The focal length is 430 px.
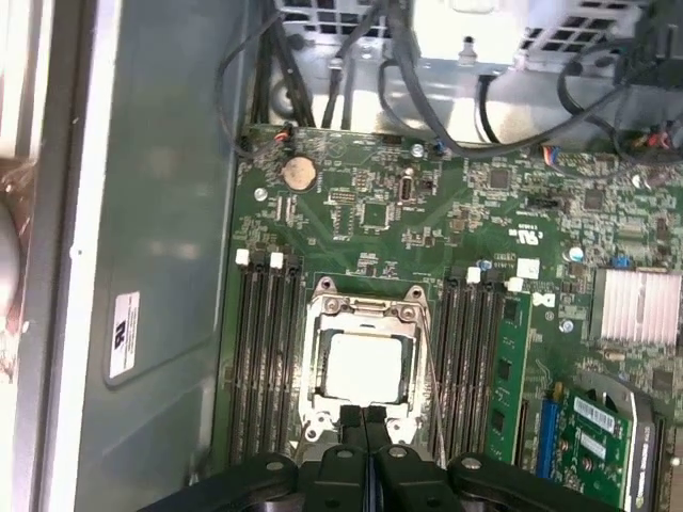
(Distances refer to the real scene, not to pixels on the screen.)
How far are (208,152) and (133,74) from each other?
81 millimetres

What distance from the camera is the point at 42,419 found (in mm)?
117

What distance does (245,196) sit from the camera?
26.6cm

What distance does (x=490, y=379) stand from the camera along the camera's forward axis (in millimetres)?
254

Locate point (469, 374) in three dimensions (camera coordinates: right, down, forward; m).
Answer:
(0.079, 0.069, 0.257)

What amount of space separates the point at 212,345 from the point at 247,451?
0.07 meters

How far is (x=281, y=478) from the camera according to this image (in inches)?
4.05

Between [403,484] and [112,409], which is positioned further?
[112,409]

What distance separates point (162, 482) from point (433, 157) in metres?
0.23

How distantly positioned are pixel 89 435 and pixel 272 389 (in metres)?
0.13

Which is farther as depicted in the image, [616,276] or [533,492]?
[616,276]

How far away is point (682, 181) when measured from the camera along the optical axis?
0.834 feet

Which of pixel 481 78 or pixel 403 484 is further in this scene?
pixel 481 78

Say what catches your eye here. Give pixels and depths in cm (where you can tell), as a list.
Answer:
- thin wire lever (434, 389)
- finned heatsink (639, 304): 24.5 cm
- cpu cover (363, 312): 25.6 cm
- case wall (161, 268): 18.2 cm

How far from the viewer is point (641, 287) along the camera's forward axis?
0.806 ft

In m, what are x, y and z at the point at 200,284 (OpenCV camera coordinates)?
(-0.075, 0.013, 0.230)

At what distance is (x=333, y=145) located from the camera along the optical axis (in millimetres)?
263

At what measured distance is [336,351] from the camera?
25.4 cm
